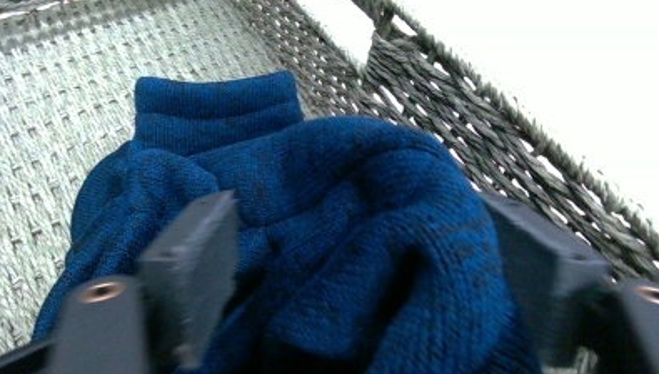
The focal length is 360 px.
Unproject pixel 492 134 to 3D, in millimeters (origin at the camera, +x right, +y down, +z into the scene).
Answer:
(63, -20, 140)

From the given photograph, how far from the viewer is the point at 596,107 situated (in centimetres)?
31.3

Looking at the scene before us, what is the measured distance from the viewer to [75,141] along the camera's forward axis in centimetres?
23.0

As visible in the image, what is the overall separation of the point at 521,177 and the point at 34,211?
254 millimetres

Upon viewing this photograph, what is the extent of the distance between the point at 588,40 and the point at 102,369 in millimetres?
451

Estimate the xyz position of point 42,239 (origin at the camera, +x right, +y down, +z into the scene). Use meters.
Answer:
(-0.161, 0.030, 0.198)

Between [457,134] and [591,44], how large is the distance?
11.96 inches

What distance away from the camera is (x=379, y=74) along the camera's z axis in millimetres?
181

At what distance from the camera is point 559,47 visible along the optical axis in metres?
0.347

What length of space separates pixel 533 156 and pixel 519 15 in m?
0.305

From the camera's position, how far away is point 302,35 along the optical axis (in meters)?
0.232

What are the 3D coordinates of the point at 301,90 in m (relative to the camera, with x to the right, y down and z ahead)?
(-0.021, -0.070, 0.265)

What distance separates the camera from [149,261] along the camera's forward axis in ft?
0.216

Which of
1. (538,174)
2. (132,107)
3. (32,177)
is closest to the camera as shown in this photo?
(538,174)

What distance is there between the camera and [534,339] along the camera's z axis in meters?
0.071

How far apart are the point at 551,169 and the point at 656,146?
25.6 centimetres

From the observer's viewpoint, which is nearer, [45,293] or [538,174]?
[538,174]

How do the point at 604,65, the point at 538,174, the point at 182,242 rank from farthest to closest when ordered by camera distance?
1. the point at 604,65
2. the point at 538,174
3. the point at 182,242

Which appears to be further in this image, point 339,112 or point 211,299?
point 339,112

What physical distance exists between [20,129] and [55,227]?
0.264 feet

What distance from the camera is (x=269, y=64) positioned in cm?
28.0

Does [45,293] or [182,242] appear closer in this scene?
[182,242]

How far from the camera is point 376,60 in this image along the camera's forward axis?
7.01 inches
